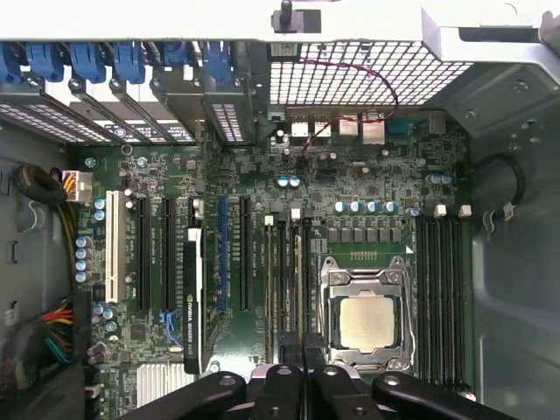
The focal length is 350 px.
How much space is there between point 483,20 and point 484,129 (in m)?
0.090

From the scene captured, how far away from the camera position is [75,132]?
0.790 ft

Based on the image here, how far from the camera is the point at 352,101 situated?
0.798 ft

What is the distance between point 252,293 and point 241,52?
0.591ft

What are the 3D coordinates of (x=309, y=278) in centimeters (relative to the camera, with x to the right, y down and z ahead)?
(2.5, 5.1, 28.0)

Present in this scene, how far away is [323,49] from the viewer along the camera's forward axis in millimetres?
171

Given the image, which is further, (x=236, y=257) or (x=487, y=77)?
(x=236, y=257)

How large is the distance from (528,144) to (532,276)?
86 millimetres

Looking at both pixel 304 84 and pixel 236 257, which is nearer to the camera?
pixel 304 84

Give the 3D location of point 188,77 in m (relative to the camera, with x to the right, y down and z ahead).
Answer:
(-0.045, -0.069, 0.174)

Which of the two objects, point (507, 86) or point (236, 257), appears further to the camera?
point (236, 257)

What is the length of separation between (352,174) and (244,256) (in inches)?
4.34

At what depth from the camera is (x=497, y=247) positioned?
0.856 ft

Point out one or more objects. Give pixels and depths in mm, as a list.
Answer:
- socket (367, 319): 274 mm

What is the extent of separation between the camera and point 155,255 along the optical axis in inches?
10.95

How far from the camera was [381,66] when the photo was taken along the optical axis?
189mm

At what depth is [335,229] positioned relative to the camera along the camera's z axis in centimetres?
27.9

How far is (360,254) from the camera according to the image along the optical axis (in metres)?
0.283
